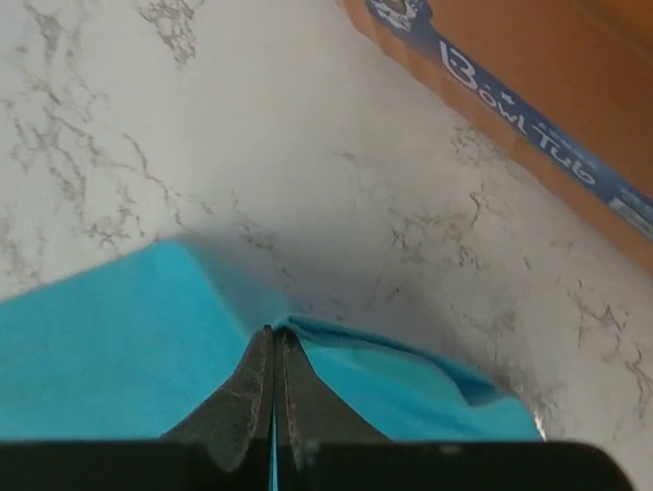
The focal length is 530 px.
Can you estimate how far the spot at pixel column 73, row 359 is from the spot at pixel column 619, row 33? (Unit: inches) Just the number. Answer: 10.5
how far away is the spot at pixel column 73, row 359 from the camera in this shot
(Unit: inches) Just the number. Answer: 10.4
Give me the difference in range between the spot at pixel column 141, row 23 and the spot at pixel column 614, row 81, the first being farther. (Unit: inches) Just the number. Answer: 7.4
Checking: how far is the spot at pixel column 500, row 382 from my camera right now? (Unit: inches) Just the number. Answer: 8.6
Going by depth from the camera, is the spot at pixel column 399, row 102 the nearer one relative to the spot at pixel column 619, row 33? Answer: no
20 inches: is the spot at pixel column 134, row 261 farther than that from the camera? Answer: no
